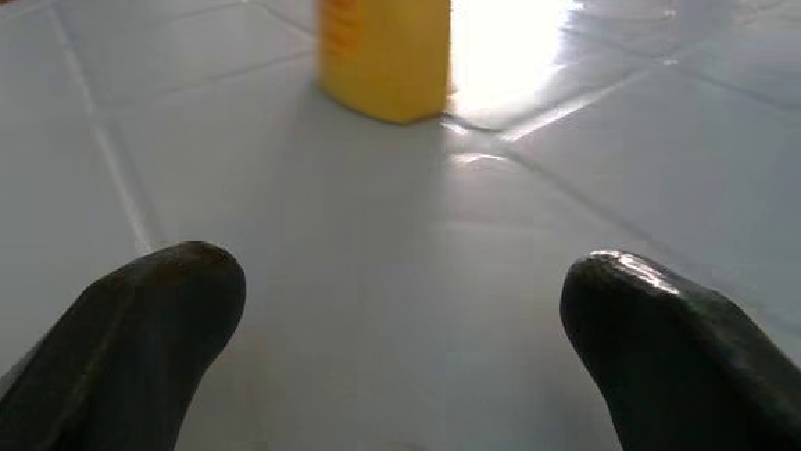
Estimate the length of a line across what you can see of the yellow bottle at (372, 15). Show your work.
Physical span ≈ 4.5 cm
Opposite edges: (318, 15), (450, 15)
Apparent span = 450 - 318 = 132 px
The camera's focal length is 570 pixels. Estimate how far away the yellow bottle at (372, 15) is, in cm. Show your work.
Depth = focal length · physical span / apparent span = 570 · 4.5 / 132 = 19.4 cm
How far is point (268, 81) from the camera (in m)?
0.238
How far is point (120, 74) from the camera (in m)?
0.255
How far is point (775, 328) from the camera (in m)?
0.120
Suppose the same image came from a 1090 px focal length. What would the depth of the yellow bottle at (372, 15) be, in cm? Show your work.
Depth = focal length · physical span / apparent span = 1090 · 4.5 / 132 = 37.2 cm
